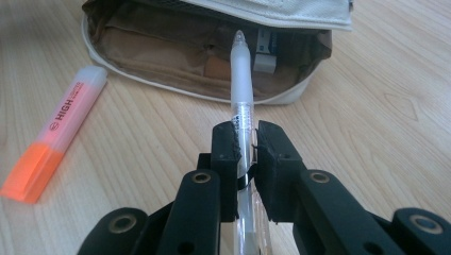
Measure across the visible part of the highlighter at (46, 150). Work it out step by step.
Actual span ≈ 11.9 cm
Opposite edges: (15, 200), (99, 67)
Span in pixels = √((99 - 15)² + (200 - 67)²) = 157 px
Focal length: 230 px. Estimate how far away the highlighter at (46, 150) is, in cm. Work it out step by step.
Distance from the camera = focal length · actual span / span in pixels = 230 · 11.9 / 157 = 17.4 cm
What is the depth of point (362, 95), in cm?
19.1
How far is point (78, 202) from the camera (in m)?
0.17
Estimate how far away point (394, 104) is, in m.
0.18
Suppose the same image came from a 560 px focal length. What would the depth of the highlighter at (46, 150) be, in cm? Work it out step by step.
Distance from the camera = focal length · actual span / span in pixels = 560 · 11.9 / 157 = 42.4 cm
